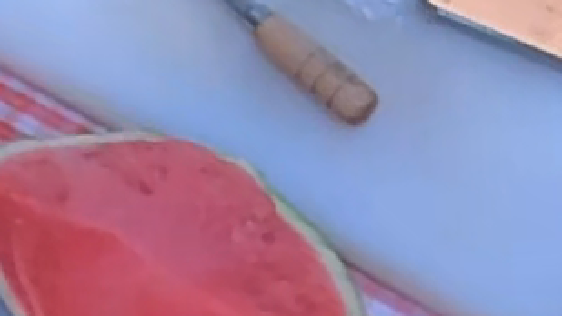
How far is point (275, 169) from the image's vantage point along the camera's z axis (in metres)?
0.67

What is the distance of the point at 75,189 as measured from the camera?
57.5 centimetres

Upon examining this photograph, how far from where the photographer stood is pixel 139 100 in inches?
26.83

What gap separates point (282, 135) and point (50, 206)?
0.16 m

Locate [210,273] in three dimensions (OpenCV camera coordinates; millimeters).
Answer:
(-35, 57, 556)

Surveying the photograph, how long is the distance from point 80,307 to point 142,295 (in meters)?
0.05

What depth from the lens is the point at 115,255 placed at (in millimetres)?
560

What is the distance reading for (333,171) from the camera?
2.186ft

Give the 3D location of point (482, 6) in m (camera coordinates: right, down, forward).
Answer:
(0.119, -0.089, 0.682)

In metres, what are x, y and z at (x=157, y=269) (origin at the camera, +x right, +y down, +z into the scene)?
(-0.061, 0.055, 0.553)

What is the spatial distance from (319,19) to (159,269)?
213 millimetres

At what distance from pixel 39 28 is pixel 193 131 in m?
0.11

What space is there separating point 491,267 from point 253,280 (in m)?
0.16

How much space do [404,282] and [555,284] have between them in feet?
0.28

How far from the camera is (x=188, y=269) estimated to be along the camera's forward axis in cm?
55.4

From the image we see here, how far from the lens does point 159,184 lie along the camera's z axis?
1.927 feet

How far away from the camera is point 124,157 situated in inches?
23.53

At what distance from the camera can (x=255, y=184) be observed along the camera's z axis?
618 mm
